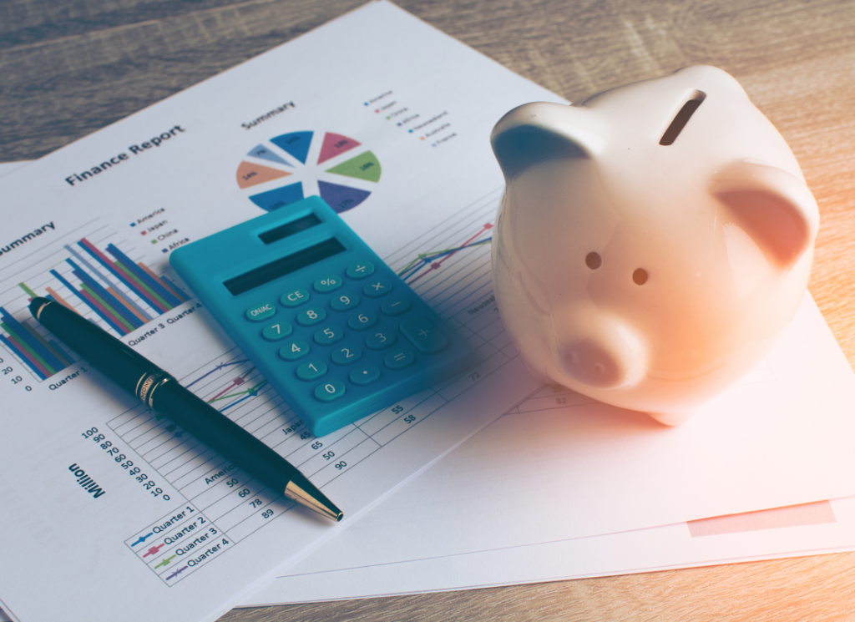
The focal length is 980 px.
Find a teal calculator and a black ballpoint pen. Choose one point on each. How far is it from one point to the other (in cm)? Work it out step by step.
Teal calculator: at (321, 315), depth ~ 36.1 cm
Black ballpoint pen: at (179, 405), depth ~ 33.6 cm
Offset across the image ~ 5.5 cm
Depth offset = 36.1 - 33.6 = 2.5 cm
Distance = sqrt(offset across the image**2 + depth offset**2) = sqrt(5.5**2 + 2.5**2) = 6.0 cm
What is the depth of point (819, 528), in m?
0.314
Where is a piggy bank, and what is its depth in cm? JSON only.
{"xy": [650, 240], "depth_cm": 27.4}
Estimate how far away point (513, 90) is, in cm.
48.1
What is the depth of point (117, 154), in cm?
45.1
